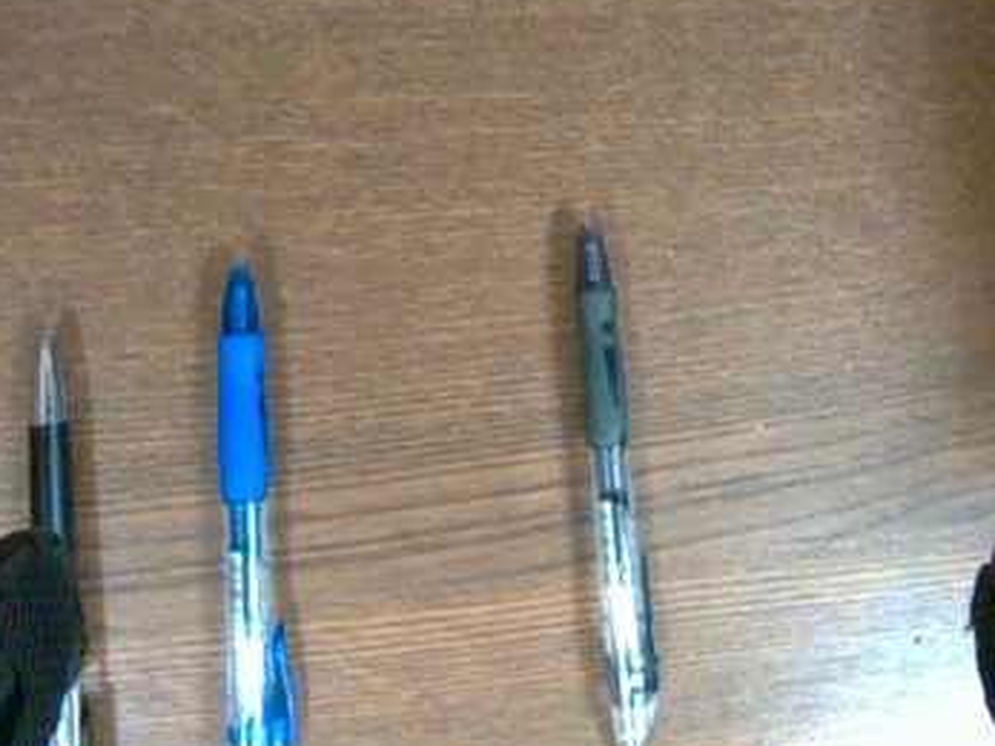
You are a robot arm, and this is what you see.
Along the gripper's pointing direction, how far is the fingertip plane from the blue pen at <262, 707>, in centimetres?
8.5
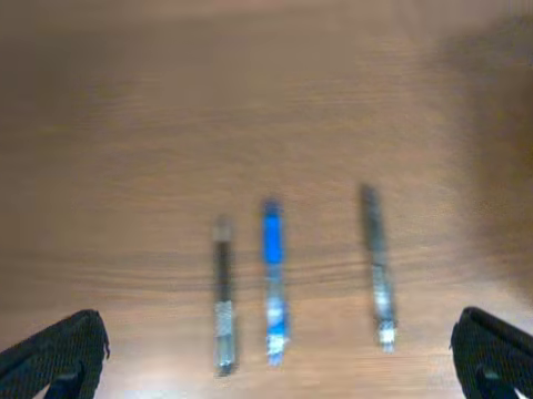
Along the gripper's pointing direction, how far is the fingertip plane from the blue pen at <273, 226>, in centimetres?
21.2
